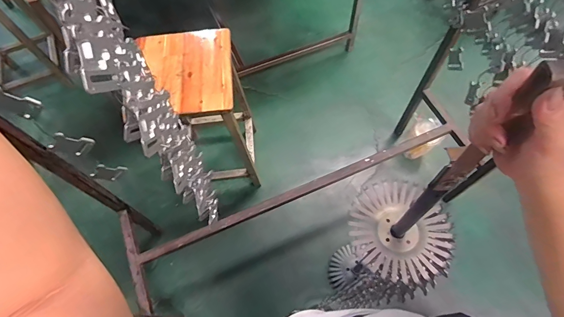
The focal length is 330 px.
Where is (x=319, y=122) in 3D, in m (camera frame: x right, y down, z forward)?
(0.177, -0.168, 1.576)

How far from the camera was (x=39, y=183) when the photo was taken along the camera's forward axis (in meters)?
0.198

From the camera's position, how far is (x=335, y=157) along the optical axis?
61.09 inches

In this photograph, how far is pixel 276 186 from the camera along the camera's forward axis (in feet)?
5.022

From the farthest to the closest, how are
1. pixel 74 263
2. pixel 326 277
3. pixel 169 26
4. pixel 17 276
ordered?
pixel 169 26
pixel 326 277
pixel 74 263
pixel 17 276

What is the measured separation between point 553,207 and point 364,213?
1.322 ft

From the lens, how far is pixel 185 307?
1.256 meters

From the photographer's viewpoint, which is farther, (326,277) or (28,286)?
(326,277)

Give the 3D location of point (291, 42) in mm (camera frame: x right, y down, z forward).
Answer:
(55, -670, 1927)

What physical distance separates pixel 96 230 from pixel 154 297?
1.181 ft

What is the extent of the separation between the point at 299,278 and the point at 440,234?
2.626 feet

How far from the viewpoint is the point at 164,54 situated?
102.1 cm

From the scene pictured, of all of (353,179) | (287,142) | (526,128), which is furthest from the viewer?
(287,142)

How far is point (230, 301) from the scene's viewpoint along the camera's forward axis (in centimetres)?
131.6

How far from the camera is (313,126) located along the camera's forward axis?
158.1 centimetres

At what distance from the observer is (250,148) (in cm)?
142.0

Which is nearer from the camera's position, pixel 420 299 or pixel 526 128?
pixel 526 128

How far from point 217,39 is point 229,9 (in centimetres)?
141.1

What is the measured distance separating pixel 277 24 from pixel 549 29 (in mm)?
1699

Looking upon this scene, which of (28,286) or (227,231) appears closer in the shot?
(28,286)

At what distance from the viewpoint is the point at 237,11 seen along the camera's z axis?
2224mm

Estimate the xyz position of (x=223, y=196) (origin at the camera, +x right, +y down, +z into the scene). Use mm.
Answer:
(-252, 163, 1429)

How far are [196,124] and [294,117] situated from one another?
46.2 cm
